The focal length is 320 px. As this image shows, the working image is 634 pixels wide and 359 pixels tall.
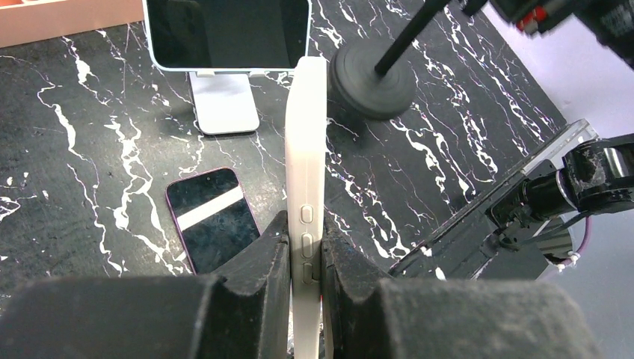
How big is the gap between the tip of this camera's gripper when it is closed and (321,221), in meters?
0.044

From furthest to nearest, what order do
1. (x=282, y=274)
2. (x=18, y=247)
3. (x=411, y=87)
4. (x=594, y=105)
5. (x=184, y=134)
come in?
(x=594, y=105)
(x=411, y=87)
(x=184, y=134)
(x=18, y=247)
(x=282, y=274)

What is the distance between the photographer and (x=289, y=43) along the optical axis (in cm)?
32.4

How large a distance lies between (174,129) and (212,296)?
33.8 cm

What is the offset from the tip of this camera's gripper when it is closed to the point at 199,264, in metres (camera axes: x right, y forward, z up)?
(-0.100, 0.149, -0.058)

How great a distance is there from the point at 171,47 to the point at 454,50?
19.45 inches

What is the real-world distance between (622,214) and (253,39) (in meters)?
0.710

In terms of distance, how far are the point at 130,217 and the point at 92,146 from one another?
7.8 cm

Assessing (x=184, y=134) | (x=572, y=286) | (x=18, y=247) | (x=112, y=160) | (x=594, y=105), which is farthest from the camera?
(x=594, y=105)

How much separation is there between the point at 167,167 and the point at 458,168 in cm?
39.0

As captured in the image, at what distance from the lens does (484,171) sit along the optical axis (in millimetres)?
490

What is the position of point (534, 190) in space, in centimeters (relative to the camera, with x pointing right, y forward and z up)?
(32.7, 46.7, -1.1)

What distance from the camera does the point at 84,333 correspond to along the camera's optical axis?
0.030 metres

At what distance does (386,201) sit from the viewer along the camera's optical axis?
15.93 inches

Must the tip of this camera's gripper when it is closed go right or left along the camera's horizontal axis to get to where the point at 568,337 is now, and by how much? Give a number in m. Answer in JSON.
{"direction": "right", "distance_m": 0.027}

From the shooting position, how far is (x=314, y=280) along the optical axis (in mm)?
114

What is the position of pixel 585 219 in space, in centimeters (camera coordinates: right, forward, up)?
(45.9, 53.3, -6.2)

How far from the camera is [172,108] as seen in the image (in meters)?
0.347

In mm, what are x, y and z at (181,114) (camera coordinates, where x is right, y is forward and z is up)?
(-140, 348, 74)

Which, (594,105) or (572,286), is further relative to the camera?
(594,105)

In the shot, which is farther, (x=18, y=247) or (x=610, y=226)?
(x=610, y=226)

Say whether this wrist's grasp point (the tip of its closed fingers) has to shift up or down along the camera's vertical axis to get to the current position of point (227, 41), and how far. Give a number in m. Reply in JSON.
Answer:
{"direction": "up", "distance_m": 0.149}

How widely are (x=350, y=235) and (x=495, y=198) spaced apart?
255 mm

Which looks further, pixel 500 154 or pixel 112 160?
pixel 500 154

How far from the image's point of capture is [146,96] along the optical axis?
0.341 metres

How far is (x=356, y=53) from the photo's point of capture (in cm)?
39.2

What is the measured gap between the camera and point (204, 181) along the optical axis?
0.324 m
